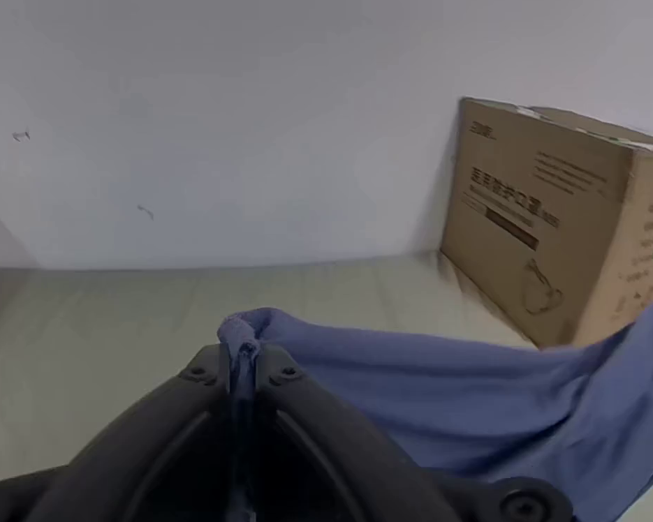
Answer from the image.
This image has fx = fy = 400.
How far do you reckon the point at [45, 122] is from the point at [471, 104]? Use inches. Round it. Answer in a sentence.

Measured point to point, the point at [45, 122] and the point at [471, 104] are 47 in apart.

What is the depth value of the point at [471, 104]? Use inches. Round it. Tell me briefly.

The depth at the point at [471, 104] is 42 in.

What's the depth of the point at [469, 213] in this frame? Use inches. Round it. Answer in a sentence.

The z-distance from the camera to the point at [469, 213] is 46 in.

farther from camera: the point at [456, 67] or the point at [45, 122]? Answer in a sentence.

Checking the point at [456, 67] against the point at [45, 122], the farther from the camera turns out to be the point at [456, 67].

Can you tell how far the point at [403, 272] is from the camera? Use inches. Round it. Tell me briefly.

The depth of the point at [403, 272] is 46 in.

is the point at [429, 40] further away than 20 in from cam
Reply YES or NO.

YES

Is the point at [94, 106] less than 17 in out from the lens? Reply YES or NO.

NO

